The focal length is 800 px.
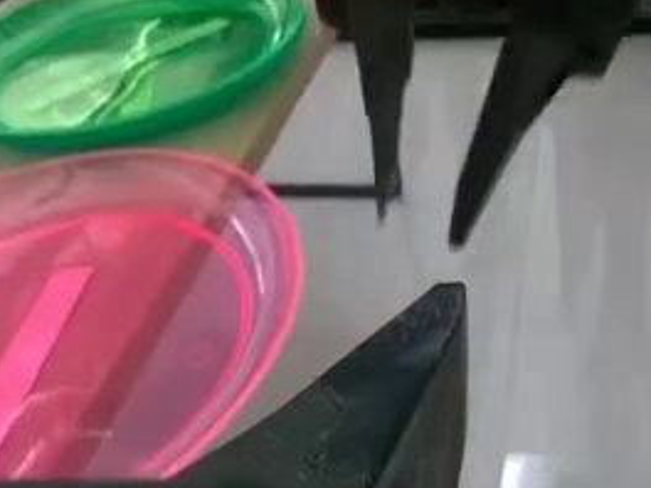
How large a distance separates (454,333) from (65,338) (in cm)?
19.0

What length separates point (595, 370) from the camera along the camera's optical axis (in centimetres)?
37.9

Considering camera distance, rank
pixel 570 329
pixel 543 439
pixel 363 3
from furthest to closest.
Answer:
pixel 570 329, pixel 543 439, pixel 363 3

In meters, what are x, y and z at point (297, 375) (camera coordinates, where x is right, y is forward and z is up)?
(-0.012, 0.425, -0.067)

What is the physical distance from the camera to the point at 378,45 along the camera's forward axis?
21.5 cm

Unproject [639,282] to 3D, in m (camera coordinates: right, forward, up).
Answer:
(0.171, 0.415, -0.022)

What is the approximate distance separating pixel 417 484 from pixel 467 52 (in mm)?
608

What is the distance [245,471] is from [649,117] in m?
0.529

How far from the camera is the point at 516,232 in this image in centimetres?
46.7

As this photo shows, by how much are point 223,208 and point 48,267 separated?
0.190 feet

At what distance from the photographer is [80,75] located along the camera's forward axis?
1.239ft

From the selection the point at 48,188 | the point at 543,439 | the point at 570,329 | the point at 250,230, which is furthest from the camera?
the point at 570,329

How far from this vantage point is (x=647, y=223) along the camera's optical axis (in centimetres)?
44.9

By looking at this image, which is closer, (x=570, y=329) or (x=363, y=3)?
(x=363, y=3)

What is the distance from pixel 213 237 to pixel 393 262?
0.202 metres

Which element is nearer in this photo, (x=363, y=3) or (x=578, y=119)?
(x=363, y=3)

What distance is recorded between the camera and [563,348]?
0.394 meters

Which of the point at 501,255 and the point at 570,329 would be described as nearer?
the point at 570,329

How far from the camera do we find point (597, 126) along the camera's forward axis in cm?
53.0

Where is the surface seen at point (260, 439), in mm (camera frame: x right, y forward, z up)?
(-5, 69, -16)

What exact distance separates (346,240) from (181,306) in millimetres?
232

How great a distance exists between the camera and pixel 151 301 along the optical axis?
26.2cm

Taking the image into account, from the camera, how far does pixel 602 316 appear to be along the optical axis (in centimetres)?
40.3
